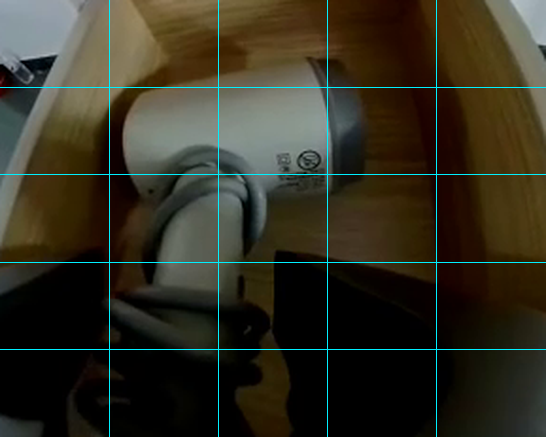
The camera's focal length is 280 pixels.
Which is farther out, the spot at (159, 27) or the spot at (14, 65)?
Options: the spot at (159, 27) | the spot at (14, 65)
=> the spot at (14, 65)
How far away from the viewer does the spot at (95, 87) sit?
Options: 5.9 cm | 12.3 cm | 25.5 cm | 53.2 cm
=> 12.3 cm
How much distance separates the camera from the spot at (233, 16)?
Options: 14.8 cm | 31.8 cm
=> 14.8 cm
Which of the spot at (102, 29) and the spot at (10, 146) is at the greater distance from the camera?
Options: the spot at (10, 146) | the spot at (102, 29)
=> the spot at (10, 146)
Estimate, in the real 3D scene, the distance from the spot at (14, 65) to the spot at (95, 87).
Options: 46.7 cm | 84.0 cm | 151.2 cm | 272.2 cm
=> 151.2 cm
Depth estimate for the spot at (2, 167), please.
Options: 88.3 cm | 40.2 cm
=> 88.3 cm
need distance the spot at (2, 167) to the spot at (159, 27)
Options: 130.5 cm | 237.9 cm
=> 130.5 cm
